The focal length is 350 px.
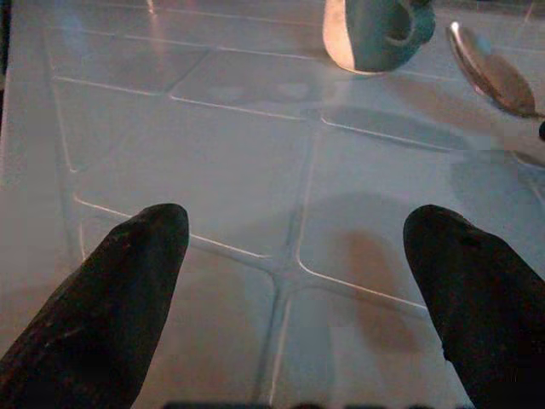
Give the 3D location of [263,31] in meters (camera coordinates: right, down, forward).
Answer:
(-0.011, -0.155, 0.307)

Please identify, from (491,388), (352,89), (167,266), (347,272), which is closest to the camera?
(491,388)

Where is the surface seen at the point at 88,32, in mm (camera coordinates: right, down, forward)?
(-163, -150, 297)

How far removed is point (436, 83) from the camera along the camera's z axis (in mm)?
234

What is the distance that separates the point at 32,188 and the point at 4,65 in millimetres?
156

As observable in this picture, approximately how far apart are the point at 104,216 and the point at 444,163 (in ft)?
0.512

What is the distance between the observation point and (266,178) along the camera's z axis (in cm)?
15.5

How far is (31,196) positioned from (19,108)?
3.37 inches

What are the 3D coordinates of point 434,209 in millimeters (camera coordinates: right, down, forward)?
(43, 1, 94)

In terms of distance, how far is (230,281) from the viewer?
115mm

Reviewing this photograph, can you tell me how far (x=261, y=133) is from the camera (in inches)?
7.19

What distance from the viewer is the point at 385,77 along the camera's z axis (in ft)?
0.780

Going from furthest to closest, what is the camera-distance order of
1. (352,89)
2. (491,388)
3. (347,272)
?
(352,89)
(347,272)
(491,388)

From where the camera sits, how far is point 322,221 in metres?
0.136

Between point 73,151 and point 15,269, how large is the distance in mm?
70

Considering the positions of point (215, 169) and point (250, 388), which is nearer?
point (250, 388)

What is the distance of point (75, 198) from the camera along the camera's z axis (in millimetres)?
142

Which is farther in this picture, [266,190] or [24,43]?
[24,43]

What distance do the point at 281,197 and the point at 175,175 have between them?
49mm

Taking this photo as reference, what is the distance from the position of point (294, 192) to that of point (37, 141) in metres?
0.132

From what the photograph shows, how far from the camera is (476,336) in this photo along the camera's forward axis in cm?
6.9

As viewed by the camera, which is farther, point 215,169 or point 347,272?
point 215,169

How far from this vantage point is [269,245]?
127 mm
